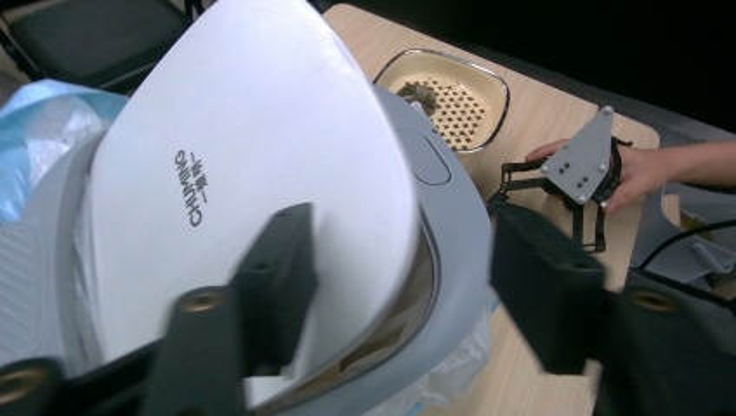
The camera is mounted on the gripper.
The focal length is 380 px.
[request] Is it the case that pixel 707,200 lies farther from the camera than pixel 381,375? True or false?
[reply] true
[request] Please tell me the depth of pixel 526,174 as seen from the camera. [cm] Leave out the unit.
[reply] 49.0
[request] Is pixel 446,314 more in the foreground than pixel 476,19? True or false?
[reply] true
[request] At what distance from the camera does pixel 330,383 appear, in cm? Leave out the unit.
[reply] 14.4
[request] From the viewpoint of this shot, is pixel 500,352 under 60 centimetres away? True or false?
[reply] true
[request] Estimate the distance that separates pixel 707,200 and pixel 526,174. [cm] Leave out the unit.
[reply] 88.3
